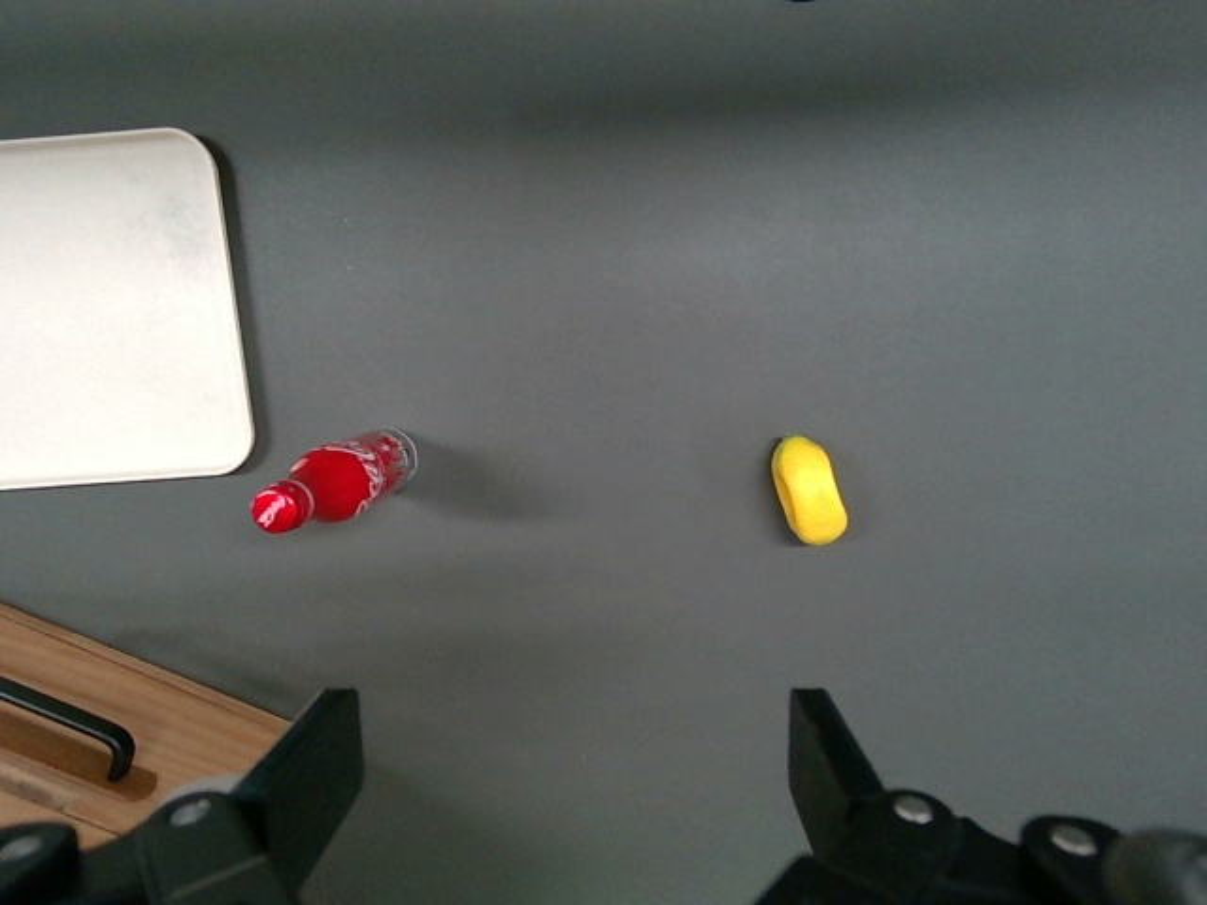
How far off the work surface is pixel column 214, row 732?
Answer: 4.0 centimeters
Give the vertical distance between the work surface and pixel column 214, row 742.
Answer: 4.6 centimeters
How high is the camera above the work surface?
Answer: 57.4 centimeters
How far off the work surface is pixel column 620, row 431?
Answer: 0.0 centimeters
